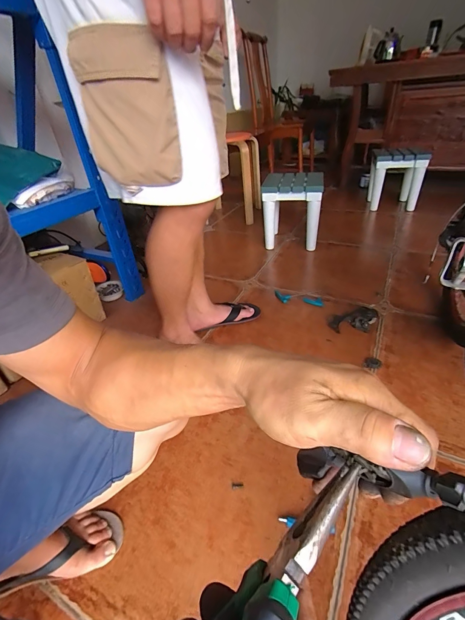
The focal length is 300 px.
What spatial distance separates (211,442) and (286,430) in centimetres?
55.8

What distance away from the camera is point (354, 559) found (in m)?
0.491

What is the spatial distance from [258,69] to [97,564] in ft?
8.261

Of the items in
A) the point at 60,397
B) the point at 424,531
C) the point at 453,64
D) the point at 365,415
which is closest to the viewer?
the point at 365,415

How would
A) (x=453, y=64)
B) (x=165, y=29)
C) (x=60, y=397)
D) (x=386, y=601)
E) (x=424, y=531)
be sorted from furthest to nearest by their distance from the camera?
(x=453, y=64) → (x=165, y=29) → (x=60, y=397) → (x=386, y=601) → (x=424, y=531)

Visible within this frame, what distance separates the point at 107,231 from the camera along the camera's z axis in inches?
38.73

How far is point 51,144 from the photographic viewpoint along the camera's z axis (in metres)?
1.299

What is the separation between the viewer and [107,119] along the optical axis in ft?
1.505

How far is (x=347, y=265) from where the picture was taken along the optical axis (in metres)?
1.312

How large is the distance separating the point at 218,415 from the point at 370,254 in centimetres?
102.2

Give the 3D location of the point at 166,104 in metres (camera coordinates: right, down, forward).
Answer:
(-0.095, -0.294, 0.434)

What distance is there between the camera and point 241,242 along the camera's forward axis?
1.579 metres

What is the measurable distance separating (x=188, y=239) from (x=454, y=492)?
0.547 m

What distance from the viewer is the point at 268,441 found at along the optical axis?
2.188ft

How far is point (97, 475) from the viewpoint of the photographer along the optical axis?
33.6 centimetres

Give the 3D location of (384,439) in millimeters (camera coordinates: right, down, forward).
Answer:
(73, 63, 146)

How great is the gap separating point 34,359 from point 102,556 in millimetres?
433

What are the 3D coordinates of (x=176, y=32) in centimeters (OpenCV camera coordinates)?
(-6.8, -33.4, 36.4)

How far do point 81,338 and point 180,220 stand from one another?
0.364 meters

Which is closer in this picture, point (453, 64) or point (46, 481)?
point (46, 481)

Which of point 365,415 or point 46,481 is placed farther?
point 46,481

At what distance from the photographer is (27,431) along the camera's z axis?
338mm

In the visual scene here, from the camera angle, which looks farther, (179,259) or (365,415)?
(179,259)
